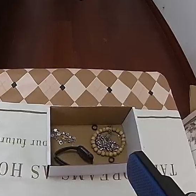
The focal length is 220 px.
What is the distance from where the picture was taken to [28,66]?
114.1 centimetres

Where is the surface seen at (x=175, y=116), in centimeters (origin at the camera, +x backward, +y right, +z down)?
(-56.0, 21.4, 5.1)

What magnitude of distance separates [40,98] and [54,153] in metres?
0.143

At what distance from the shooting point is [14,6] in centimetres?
146.3

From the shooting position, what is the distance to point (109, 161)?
1.461ft

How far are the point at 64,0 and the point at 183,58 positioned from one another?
103.3cm

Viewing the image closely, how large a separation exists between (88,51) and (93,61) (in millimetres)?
82

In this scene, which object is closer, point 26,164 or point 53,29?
point 26,164

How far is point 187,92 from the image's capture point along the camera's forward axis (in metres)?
1.297

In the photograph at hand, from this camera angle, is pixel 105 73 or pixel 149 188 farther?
pixel 105 73

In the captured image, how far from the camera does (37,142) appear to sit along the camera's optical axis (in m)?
0.437

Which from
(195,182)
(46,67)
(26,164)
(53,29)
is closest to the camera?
(26,164)

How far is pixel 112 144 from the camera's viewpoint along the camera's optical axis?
0.469 m

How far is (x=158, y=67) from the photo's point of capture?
1.367 m

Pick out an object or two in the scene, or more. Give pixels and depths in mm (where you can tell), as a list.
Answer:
- small open cardboard box (136,132): 428 mm
- wooden bead bracelet (108,143)
- black wristband (73,155): 436 mm

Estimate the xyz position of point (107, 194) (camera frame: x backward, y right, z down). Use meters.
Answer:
(-0.407, 0.029, 0.191)

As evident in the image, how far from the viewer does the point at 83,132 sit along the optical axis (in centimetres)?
47.5

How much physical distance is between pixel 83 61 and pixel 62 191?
94.3 cm
